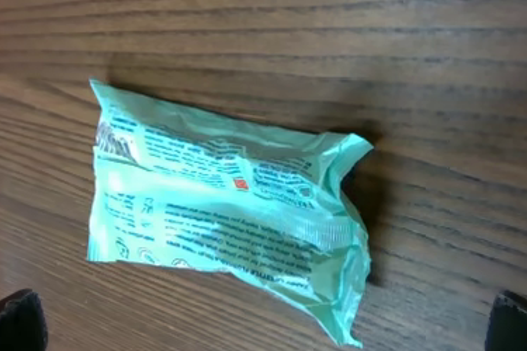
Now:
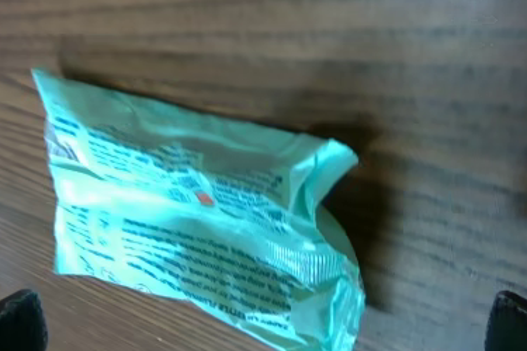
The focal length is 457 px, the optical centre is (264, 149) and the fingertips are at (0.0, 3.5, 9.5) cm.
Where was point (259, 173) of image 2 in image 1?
[293, 159]
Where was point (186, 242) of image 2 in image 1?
[222, 221]
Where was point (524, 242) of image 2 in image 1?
[491, 220]
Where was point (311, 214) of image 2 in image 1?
[335, 189]
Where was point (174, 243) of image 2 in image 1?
[213, 222]
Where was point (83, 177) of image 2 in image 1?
[131, 169]
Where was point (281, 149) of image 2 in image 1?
[306, 145]
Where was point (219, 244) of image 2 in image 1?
[250, 223]
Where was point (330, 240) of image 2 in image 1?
[348, 212]
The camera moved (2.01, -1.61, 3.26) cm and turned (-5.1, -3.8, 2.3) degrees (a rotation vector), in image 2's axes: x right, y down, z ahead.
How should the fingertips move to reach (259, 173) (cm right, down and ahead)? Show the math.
In image 1: (293, 159)
Lens distortion: small
Corrected for the turn = (293, 159) rotated by (5.1, 3.8, -2.3) degrees = (323, 116)
Disparity in x = 323 − 259 = 64 px
Pixels from centre = 323 − 264 = 59 px
Depth = (focal length × move right − pixels from centre × move ahead) ÷ disparity = (457 × 2.01 − 59 × 3.26) ÷ 64 = (918.57 − 192.34) ÷ 64 = 726.23 ÷ 64 = 11.3 cm
Right of the camera = (x − centre x) × depth ÷ focal length = (259 − 264) × 11.3 ÷ 457 = -0.1 cm
Down from the camera = (y − centre y) × depth ÷ focal length = (173 − 149) × 11.3 ÷ 457 = 0.6 cm
From the fingertips = (right, down, depth) − fingertips = (-0.1, 0.6, 11.3) − (0.0, 3.5, 9.5) = (-0.1, -2.9, 1.8) cm
If I closed now, would that point be between the fingertips? no
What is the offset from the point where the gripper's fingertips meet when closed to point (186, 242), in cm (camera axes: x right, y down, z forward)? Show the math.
In image 1: (222, 221)
Lens distortion: small
Corrected for the turn = (222, 221) rotated by (5.1, 3.8, -2.3) degrees = (255, 181)
Disparity in x = 255 − 186 = 69 px
Pixels from centre = 255 − 264 = -9 px
Depth = (focal length × move right − pixels from centre × move ahead) ÷ disparity = (457 × 2.01 − (-9) × 3.26) ÷ 69 = (918.57 − (-29.34)) ÷ 69 = 947.91 ÷ 69 = 13.7 cm
Right of the camera = (x − centre x) × depth ÷ focal length = (186 − 264) × 13.7 ÷ 457 = -2.3 cm
Down from the camera = (y − centre y) × depth ÷ focal length = (242 − 149) × 13.7 ÷ 457 = 2.8 cm
From the fingertips = (right, down, depth) − fingertips = (-2.3, 2.8, 13.7) − (0.0, 3.5, 9.5) = (-2.3, -0.7, 4.2) cm
If I closed now, would that point be between the fingertips? no
